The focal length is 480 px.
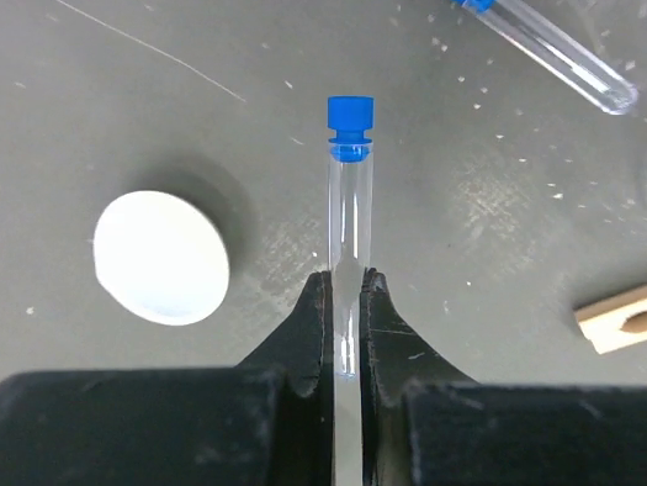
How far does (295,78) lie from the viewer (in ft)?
0.672

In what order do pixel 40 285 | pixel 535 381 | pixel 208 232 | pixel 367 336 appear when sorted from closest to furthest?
pixel 535 381, pixel 367 336, pixel 208 232, pixel 40 285

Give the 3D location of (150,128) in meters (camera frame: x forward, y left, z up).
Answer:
(0.226, 0.080, 0.053)

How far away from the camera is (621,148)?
188 millimetres

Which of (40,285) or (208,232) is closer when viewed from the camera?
(208,232)

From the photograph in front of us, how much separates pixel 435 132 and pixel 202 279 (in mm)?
123

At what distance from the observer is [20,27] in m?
0.222

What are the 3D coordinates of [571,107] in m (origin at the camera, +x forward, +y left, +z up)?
(0.187, -0.100, 0.054)

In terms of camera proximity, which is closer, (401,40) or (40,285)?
(401,40)

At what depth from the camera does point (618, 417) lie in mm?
31

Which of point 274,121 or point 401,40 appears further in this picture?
point 274,121

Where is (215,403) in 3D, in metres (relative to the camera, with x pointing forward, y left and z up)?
(0.034, 0.007, -0.011)

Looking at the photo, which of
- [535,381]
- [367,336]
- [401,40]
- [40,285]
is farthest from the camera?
[40,285]

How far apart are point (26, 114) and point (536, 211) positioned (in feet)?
0.801

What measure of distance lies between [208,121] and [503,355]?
0.178m

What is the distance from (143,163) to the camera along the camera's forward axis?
23.3cm

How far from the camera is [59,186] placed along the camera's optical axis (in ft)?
0.811

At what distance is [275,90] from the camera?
0.208 m

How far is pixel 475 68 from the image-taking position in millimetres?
189

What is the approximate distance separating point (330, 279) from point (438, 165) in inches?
3.75

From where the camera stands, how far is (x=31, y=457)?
0.033m

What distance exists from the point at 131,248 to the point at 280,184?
0.075 metres

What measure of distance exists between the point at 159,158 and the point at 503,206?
6.30 inches
